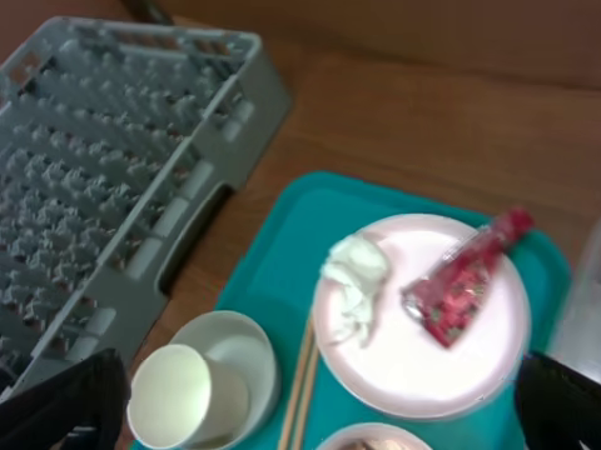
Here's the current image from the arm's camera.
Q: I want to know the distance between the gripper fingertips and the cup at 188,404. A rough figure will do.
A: 0.26 m
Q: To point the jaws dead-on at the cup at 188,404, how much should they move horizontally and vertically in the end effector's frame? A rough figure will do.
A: left 0.10 m, then down 0.18 m
